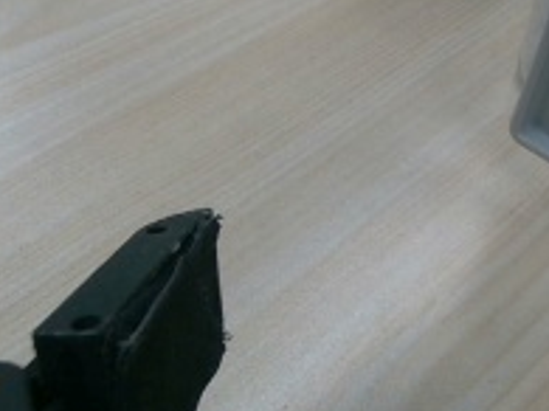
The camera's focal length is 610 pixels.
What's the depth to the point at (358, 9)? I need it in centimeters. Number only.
22.2
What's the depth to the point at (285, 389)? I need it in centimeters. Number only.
13.9
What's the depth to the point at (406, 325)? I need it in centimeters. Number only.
14.6
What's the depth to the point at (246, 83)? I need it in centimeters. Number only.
20.0
